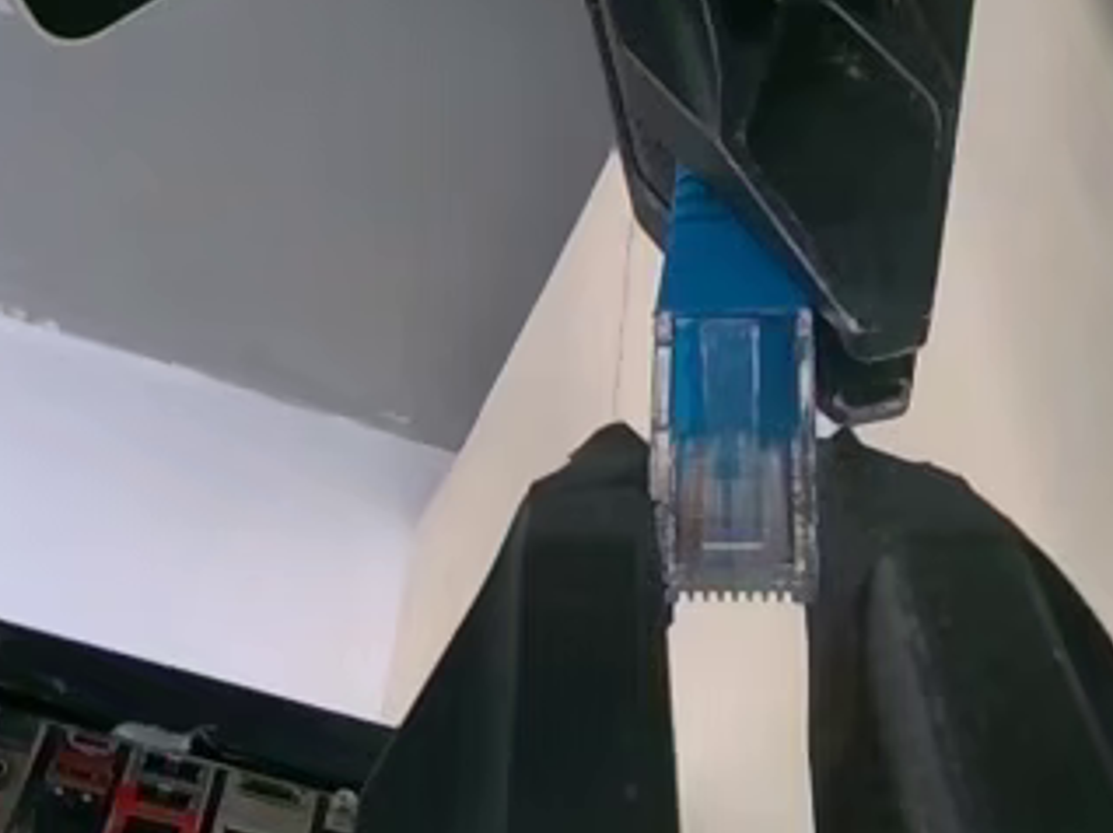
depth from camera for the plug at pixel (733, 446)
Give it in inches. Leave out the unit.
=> 3.6
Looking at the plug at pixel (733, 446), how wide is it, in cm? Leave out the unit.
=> 1.0
